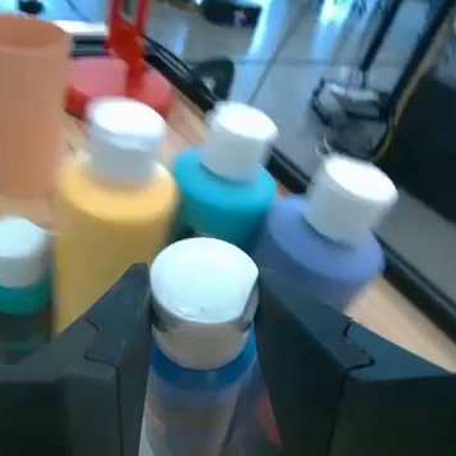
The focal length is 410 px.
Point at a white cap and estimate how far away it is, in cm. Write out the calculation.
Position in the image: (243, 131)
Edge pixels: (209, 128), (265, 156)
Size in the image = sqrt((265 - 209)^2 + (156 - 128)^2) = 63 px
True size: about 2.6 cm
Distance = focal length * true size / size in the image = 410 * 2.6 / 63 = 16.9 cm
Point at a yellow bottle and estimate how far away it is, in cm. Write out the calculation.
Position in the image: (117, 189)
Edge pixels: (56, 214), (172, 216)
Size in the image = sqrt((172 - 56)^2 + (216 - 214)^2) = 116 px
True size: about 4.5 cm
Distance = focal length * true size / size in the image = 410 * 4.5 / 116 = 15.9 cm
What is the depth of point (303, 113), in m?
2.747
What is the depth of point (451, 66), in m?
2.209
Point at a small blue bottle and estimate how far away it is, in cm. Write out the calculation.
Position in the image: (227, 183)
Edge pixels: (175, 176), (271, 176)
Size in the image = 271 - 175 = 96 px
True size: about 4.4 cm
Distance = focal length * true size / size in the image = 410 * 4.4 / 96 = 18.8 cm
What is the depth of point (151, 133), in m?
0.147
